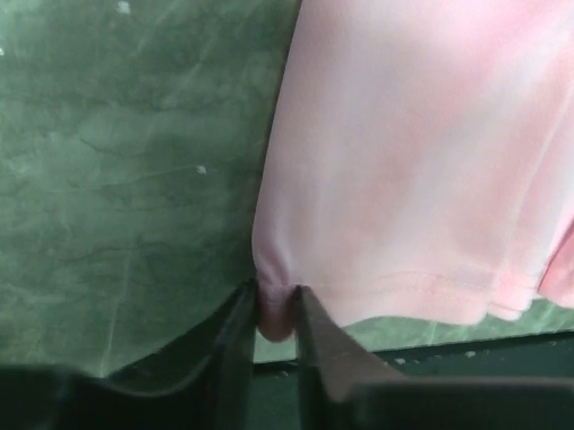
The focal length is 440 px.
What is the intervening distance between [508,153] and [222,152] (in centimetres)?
11.0

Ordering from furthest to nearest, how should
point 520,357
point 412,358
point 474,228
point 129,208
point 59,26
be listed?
point 520,357 → point 412,358 → point 474,228 → point 129,208 → point 59,26

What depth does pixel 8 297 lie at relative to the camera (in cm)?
12.3

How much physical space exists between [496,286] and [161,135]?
157 millimetres

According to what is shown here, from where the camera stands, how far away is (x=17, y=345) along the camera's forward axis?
5.18 inches

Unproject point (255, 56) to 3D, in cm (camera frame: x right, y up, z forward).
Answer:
(-0.8, 4.1, 11.8)

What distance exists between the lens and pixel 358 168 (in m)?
0.144

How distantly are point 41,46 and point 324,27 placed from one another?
2.68 inches

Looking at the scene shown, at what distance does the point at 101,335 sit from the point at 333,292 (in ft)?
0.263

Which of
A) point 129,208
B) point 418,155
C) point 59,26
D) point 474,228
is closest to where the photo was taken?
point 59,26

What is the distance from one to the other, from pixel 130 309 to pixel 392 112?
10.4 cm

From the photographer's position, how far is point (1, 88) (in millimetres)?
100

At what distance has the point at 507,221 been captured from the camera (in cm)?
18.1

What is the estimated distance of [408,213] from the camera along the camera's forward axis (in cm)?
16.0

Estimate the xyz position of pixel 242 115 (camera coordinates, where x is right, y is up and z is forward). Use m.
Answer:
(-0.012, 0.027, 0.125)

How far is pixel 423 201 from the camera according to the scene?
0.528 ft

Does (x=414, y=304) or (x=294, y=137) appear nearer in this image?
(x=294, y=137)

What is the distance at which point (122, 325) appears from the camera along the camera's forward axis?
143 millimetres

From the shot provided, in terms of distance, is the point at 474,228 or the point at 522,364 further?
the point at 522,364

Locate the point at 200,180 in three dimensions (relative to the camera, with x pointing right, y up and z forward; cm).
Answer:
(-2.5, 1.0, 12.9)

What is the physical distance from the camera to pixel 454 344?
232 millimetres

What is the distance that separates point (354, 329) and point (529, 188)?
0.093m

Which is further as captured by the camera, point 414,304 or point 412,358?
point 412,358
